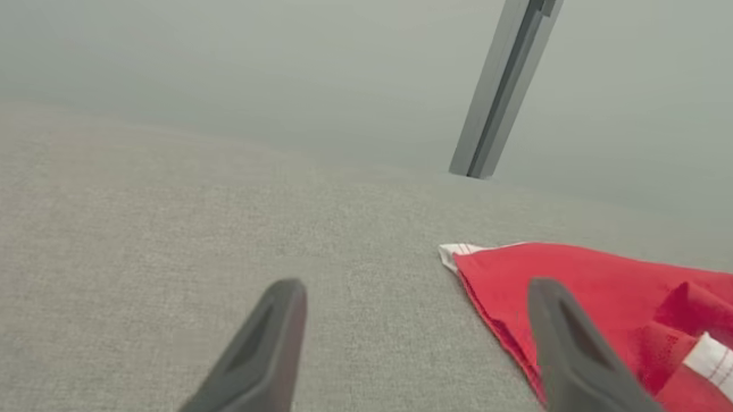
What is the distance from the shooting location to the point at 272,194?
0.358 meters

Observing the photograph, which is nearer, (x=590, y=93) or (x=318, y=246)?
(x=318, y=246)

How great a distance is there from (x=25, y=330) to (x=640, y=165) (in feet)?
2.618

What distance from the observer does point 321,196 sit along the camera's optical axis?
0.371 metres

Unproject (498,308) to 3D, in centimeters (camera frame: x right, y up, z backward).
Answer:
(6.9, -5.3, -28.4)

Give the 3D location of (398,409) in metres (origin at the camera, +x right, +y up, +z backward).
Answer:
(0.013, -0.082, -0.220)

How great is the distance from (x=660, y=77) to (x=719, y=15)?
104mm

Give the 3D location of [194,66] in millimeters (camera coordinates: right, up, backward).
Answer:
(-194, 159, -677)

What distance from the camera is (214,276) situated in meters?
0.270

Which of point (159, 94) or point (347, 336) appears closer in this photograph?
point (347, 336)

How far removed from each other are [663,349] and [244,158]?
0.293 meters

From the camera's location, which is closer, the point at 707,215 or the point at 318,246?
the point at 318,246

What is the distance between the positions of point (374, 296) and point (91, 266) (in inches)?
5.08

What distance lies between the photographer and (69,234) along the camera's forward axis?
27.8 centimetres

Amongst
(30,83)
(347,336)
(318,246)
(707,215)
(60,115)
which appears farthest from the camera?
(707,215)

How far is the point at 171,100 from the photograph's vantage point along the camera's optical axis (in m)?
0.691

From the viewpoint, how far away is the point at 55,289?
0.243 metres

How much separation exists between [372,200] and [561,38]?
0.462 meters

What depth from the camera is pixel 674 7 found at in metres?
0.697

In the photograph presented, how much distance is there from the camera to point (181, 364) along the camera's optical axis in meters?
0.220

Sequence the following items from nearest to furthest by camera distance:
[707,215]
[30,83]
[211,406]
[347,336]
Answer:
[211,406]
[347,336]
[30,83]
[707,215]

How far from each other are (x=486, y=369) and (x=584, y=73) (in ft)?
1.950

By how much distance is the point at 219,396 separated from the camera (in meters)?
0.078
